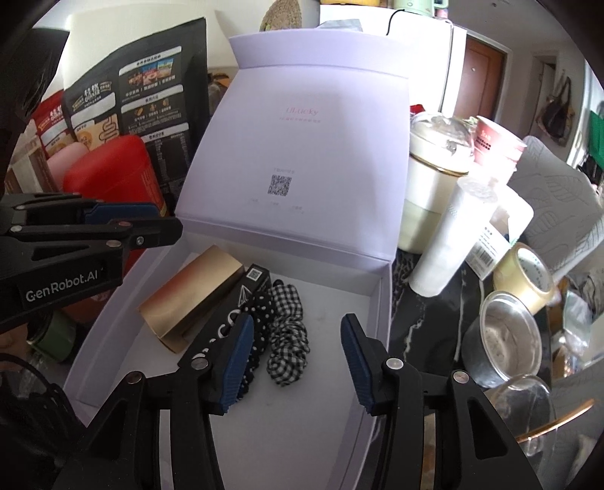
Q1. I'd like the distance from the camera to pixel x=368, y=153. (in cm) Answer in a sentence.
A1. From where the picture was taken, pixel x=368, y=153 is about 19.2 centimeters away.

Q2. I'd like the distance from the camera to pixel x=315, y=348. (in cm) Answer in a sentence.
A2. From where the picture was taken, pixel x=315, y=348 is about 19.0 centimeters away.

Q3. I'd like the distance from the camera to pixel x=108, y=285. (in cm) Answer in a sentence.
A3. From where the picture was taken, pixel x=108, y=285 is about 6.9 centimeters away.

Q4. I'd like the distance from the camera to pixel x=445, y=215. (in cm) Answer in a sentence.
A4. From where the picture was taken, pixel x=445, y=215 is about 17.0 centimeters away.

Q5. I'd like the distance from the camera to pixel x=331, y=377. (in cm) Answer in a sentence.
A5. From where the picture was taken, pixel x=331, y=377 is about 17.2 centimeters away.

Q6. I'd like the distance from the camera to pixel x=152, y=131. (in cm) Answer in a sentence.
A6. From where the picture was taken, pixel x=152, y=131 is about 20.8 centimeters away.

